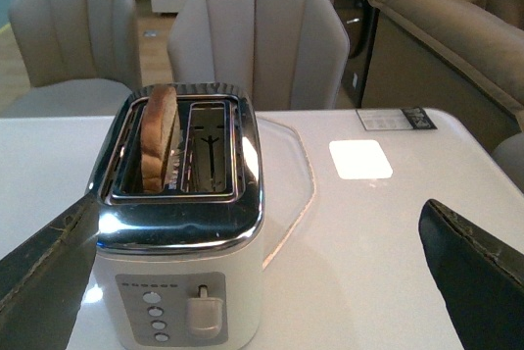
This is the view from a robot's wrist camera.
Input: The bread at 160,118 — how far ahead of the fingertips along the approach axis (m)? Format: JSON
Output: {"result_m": 0.238}
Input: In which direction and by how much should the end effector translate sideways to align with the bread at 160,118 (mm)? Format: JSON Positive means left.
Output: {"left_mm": 70}
